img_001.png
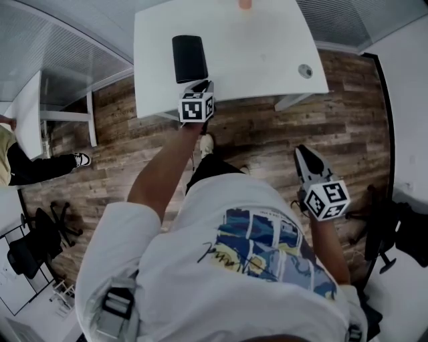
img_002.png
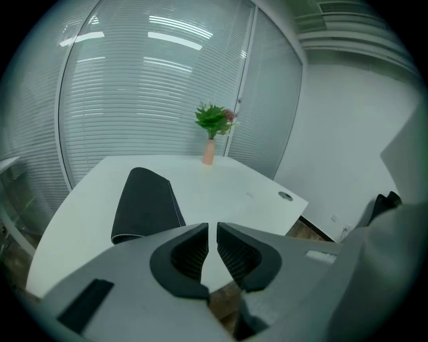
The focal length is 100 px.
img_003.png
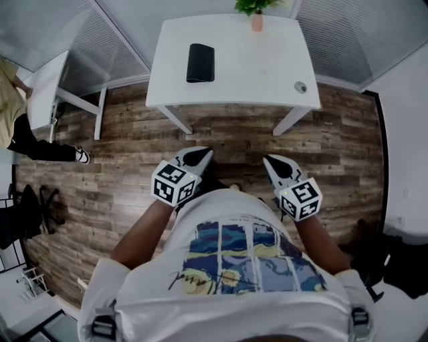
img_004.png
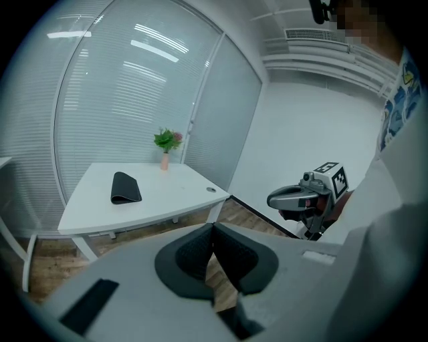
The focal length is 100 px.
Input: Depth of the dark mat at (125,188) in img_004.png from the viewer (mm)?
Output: 364 millimeters
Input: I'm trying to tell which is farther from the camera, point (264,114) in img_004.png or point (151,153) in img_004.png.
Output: point (264,114) in img_004.png
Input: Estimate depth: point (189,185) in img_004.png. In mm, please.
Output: 646 millimeters
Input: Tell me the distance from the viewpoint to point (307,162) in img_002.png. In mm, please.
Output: 1203 millimeters
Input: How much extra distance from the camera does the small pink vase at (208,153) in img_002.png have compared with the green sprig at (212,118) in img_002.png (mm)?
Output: 132 millimeters
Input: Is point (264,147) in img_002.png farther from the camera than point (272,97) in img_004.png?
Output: nope
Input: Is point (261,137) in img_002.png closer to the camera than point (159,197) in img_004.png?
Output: nope
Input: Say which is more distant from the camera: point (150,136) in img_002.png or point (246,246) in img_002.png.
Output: point (150,136) in img_002.png
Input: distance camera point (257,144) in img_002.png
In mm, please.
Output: 982 millimeters
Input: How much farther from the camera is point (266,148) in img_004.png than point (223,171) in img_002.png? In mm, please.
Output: 1184 millimeters
